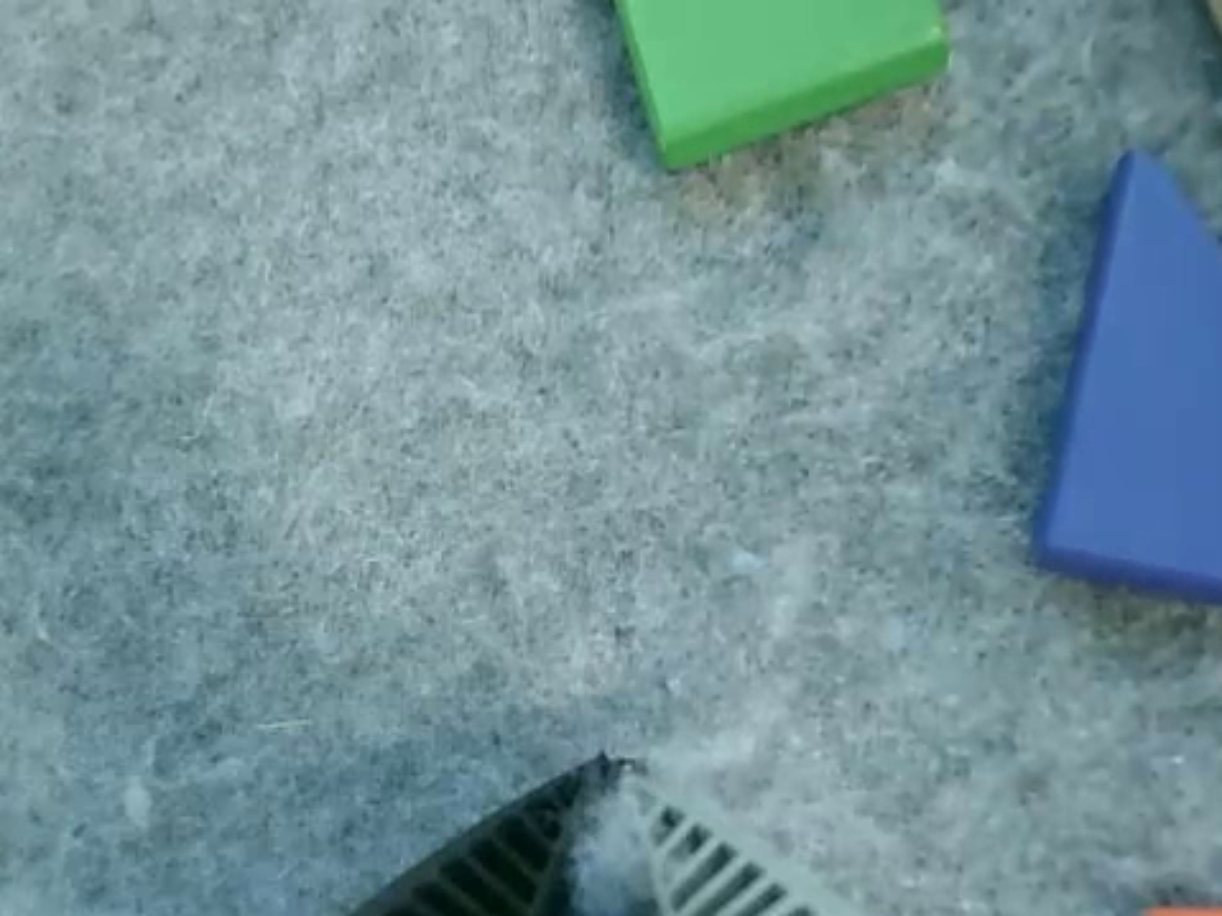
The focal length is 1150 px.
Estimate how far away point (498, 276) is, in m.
0.144
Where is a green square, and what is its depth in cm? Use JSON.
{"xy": [774, 67], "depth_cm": 13.2}
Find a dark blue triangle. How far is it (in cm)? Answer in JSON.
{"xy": [1218, 458], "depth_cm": 11.8}
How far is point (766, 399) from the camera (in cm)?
13.6
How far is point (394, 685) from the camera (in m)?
0.141
